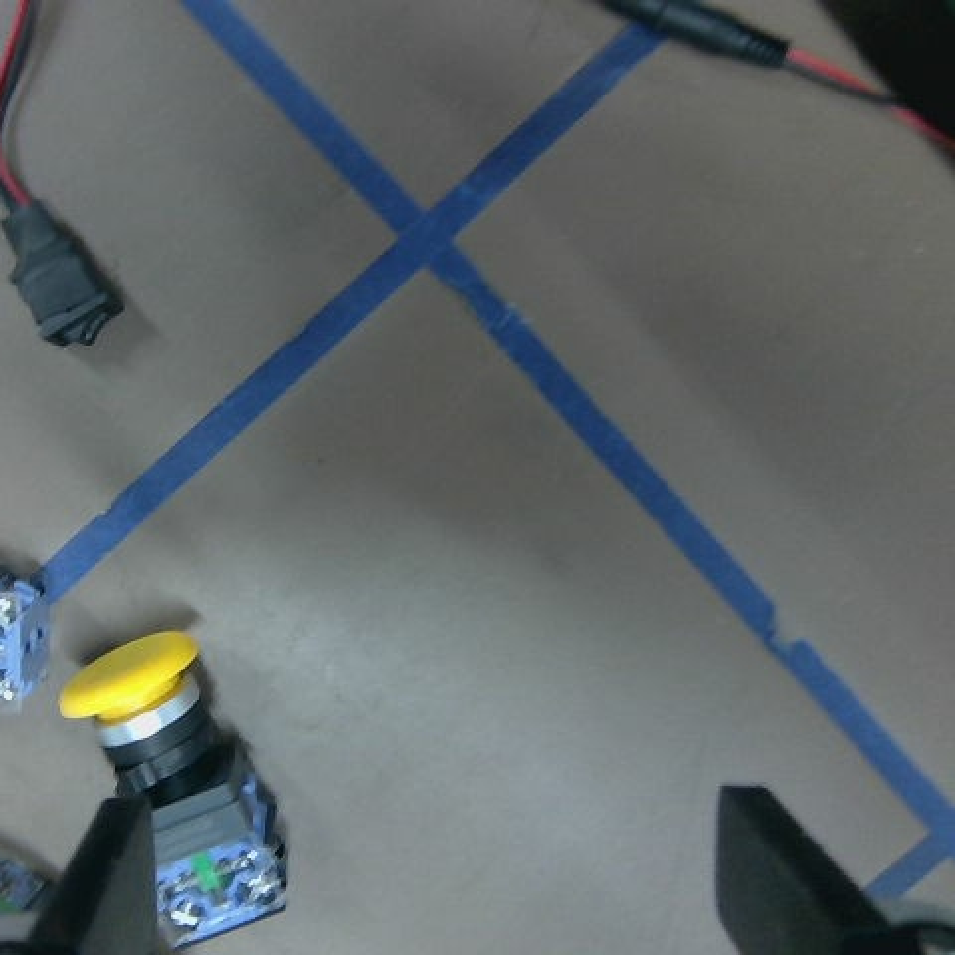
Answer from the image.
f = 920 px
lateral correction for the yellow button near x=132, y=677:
left
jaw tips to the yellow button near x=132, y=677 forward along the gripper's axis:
0.075 m
